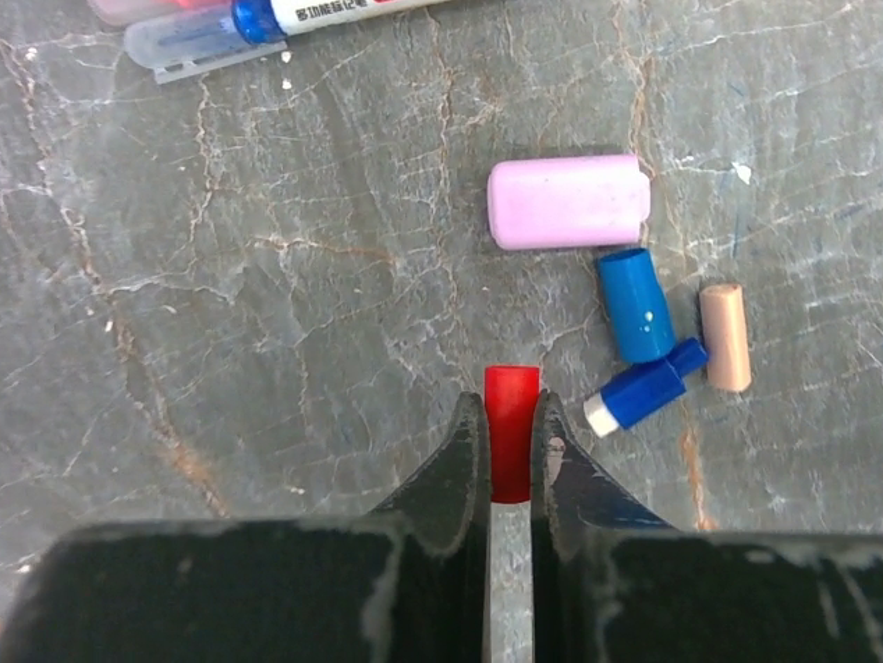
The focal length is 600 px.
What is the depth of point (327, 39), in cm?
16.4
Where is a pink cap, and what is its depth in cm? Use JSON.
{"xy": [568, 202], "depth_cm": 15.7}
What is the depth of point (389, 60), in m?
0.165
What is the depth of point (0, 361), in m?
0.194
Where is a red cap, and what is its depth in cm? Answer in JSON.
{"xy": [511, 380], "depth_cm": 13.3}
